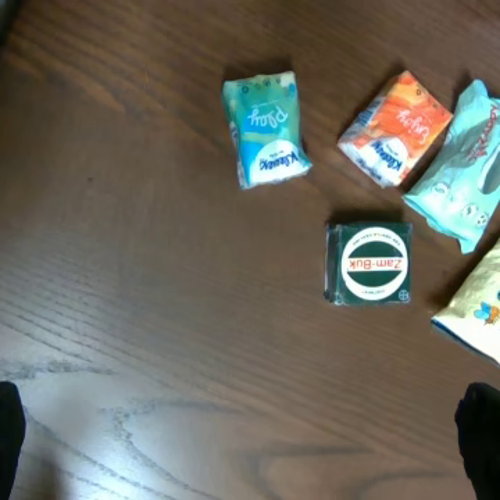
Q1. How far laterally do the gripper fingers have to travel to be aligned with the teal packet at column 457, row 193? Answer in inches.
A1. Right by 6.6 inches

Q2. How much farther forward along the tool axis is the orange packet at column 386, row 140 than the fingertips? Answer in inches.
A2. 10.3 inches

Q3. How far does the orange packet at column 386, row 140 sit to either side of the jaws? Answer in inches.
A3. Right by 4.3 inches

Q4. Is the teal packet at column 457, row 193 still farther away than 4 inches along the line the tool tip is pointing?
A4. Yes

